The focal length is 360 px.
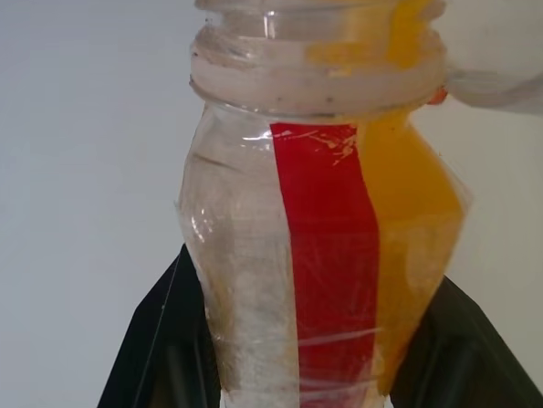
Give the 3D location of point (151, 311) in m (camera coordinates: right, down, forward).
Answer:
(-0.023, 0.021, 0.068)

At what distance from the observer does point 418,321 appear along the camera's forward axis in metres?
0.064

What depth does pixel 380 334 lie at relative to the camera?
0.064 meters

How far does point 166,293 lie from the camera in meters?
0.069

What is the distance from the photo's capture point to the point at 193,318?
0.064 meters

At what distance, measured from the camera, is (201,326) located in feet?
0.207

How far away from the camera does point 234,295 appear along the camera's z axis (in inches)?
2.44

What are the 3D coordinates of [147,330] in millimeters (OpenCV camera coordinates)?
(-22, 23, 64)

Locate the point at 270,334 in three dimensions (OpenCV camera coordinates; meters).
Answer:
(0.000, 0.023, 0.062)

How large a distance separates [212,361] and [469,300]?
5.2cm

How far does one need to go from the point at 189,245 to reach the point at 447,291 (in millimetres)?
49

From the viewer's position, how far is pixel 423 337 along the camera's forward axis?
0.212ft

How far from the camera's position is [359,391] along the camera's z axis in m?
0.071

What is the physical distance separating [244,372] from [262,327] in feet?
0.044

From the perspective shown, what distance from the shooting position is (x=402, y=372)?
0.071 meters
